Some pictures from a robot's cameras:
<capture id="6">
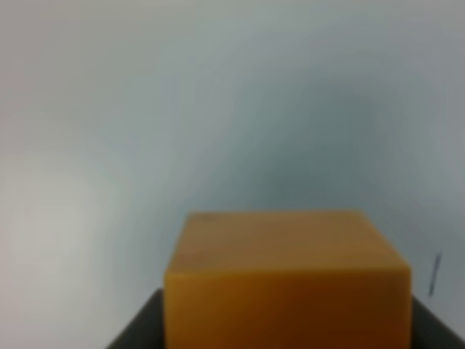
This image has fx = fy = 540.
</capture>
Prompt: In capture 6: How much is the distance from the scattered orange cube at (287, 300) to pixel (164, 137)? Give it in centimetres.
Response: As the crow flies, the scattered orange cube at (287, 300) to pixel (164, 137) is 16.5 centimetres.

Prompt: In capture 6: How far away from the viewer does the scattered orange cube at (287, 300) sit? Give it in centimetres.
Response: The distance from the camera to the scattered orange cube at (287, 300) is 9.3 centimetres.

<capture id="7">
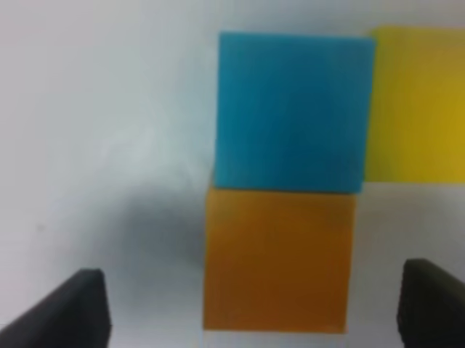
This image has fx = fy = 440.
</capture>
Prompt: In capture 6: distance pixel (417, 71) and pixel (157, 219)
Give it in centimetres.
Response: The distance separating pixel (417, 71) and pixel (157, 219) is roughly 14.2 centimetres.

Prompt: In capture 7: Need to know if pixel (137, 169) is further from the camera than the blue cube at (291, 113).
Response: yes

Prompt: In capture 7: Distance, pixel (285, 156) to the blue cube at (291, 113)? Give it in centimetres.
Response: distance from pixel (285, 156) to the blue cube at (291, 113) is roughly 1.1 centimetres

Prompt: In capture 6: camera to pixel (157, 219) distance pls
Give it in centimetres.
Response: Looking through the camera, pixel (157, 219) is about 24.9 centimetres away.

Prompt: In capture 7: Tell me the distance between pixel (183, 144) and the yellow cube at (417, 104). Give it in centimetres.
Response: The distance of pixel (183, 144) from the yellow cube at (417, 104) is about 7.6 centimetres.

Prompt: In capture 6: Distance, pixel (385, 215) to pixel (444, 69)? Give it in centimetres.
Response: The direct distance between pixel (385, 215) and pixel (444, 69) works out to 7.7 centimetres.

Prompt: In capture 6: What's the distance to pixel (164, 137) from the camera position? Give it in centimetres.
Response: By my estimate, pixel (164, 137) is 24.8 centimetres from the camera.

